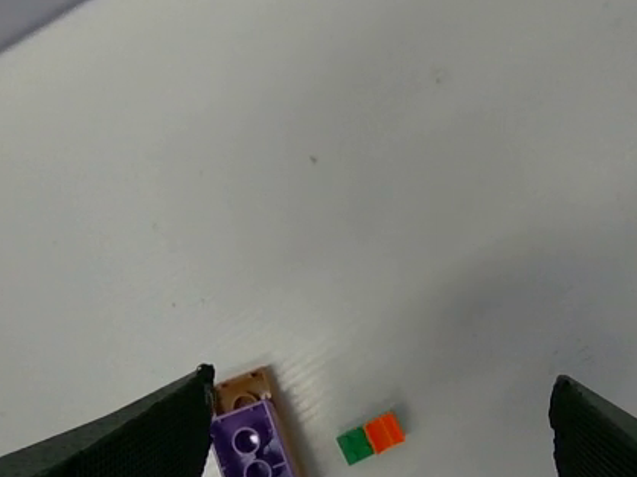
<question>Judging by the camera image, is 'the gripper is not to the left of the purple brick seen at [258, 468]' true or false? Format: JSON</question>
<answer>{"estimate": "true"}</answer>
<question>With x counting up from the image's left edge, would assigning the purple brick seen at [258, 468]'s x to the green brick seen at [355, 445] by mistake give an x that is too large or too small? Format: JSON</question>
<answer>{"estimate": "too small"}</answer>
